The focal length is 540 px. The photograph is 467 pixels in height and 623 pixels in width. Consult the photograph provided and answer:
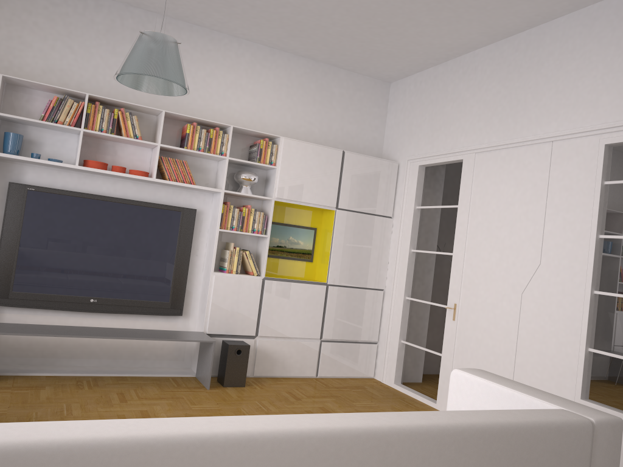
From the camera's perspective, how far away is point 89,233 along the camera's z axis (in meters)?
4.96

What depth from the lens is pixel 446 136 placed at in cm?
553

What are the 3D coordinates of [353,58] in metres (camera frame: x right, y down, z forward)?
(0.46, -1.80, 5.93)

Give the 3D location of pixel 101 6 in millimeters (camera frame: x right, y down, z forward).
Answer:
(-2008, -2063, 5152)

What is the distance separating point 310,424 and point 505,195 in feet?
12.1

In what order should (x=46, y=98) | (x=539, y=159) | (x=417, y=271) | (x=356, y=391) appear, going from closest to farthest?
(x=539, y=159) < (x=46, y=98) < (x=356, y=391) < (x=417, y=271)

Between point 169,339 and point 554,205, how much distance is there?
3372mm

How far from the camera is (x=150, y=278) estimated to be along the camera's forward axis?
521cm

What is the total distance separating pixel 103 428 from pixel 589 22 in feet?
14.5

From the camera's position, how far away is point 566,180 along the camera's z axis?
4.17 meters

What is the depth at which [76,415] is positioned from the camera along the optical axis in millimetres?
3769

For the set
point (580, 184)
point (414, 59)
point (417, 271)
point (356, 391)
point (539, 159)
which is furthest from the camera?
point (417, 271)

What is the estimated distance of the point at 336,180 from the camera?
585 centimetres

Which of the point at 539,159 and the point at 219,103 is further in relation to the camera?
the point at 219,103

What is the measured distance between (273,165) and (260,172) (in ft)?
0.86

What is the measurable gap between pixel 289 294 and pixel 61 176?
247cm

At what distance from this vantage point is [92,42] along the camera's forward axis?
5116 millimetres

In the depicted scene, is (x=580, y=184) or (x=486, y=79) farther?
(x=486, y=79)

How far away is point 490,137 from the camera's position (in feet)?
16.3

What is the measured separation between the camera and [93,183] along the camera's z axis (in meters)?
5.05

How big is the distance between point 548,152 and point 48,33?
14.9 feet

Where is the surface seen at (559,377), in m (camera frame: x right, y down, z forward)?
(1.84, 1.16, 4.00)
